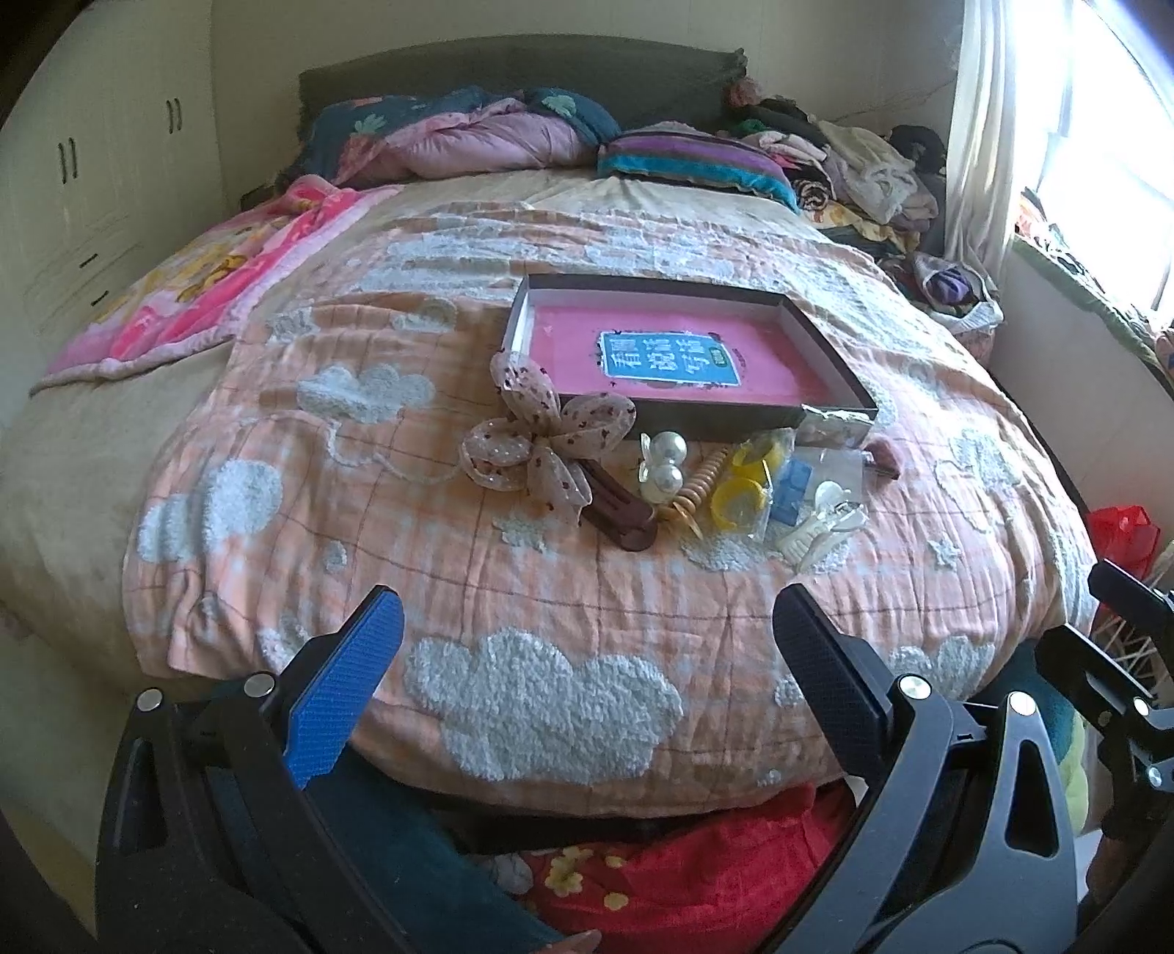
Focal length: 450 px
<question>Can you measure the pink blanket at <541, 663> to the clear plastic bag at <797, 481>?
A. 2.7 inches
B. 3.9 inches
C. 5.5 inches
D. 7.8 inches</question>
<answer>D</answer>
